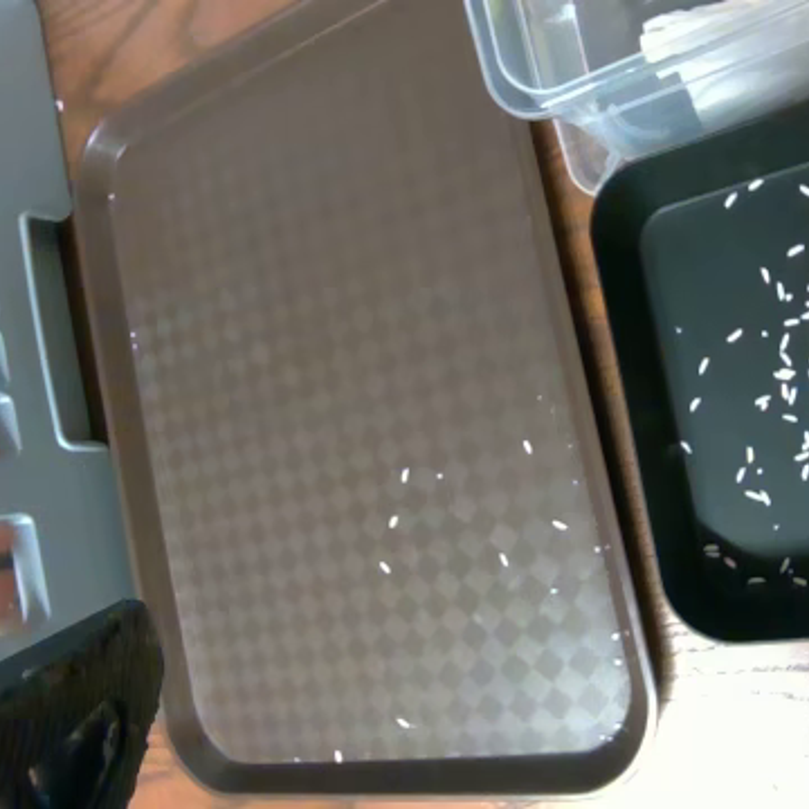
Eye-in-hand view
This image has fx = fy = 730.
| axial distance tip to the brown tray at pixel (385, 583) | 230 mm |
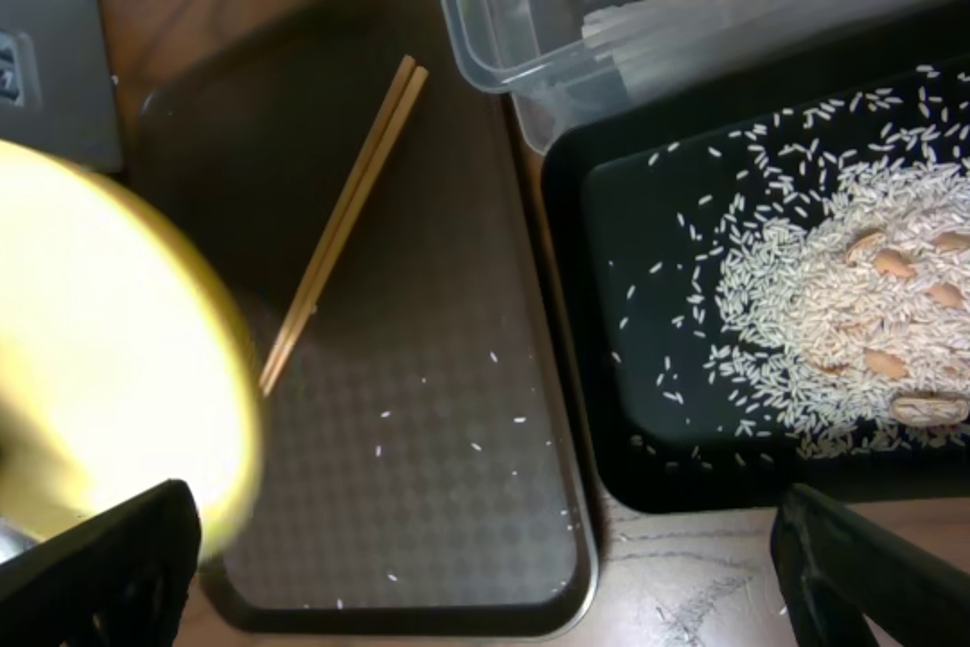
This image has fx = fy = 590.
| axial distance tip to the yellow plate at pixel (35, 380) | 165 mm |
